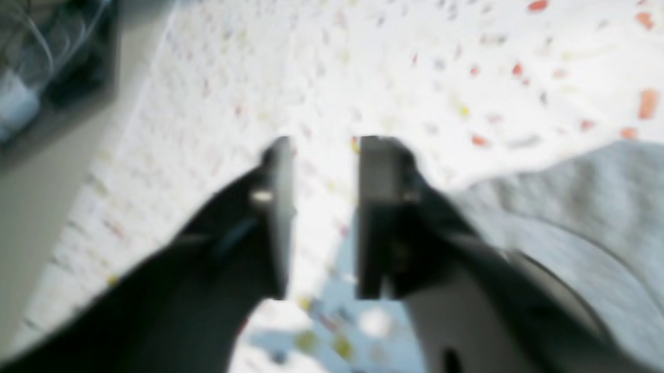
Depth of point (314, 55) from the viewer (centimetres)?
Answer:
35.8
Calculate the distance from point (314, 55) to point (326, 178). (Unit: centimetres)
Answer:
13.7
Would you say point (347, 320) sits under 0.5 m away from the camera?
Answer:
yes
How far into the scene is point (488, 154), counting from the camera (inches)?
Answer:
9.3
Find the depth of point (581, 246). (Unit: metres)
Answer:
0.189
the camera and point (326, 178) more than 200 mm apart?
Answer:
yes
